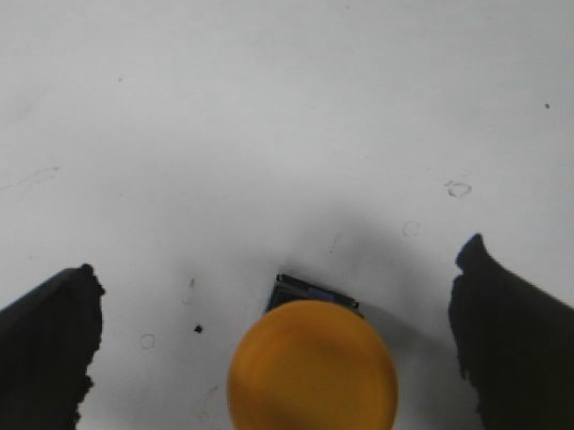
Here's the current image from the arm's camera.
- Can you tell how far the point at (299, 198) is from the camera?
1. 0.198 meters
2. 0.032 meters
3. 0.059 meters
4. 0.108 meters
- 1
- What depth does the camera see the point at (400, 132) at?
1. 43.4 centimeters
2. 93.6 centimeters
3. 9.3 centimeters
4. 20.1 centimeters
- 4
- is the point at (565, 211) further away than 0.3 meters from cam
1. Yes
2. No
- 2
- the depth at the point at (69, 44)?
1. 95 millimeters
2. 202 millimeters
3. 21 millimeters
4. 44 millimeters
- 2
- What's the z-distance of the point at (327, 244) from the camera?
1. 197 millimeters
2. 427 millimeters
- 1
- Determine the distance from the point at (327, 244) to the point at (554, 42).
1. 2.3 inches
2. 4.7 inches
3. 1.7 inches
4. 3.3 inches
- 2
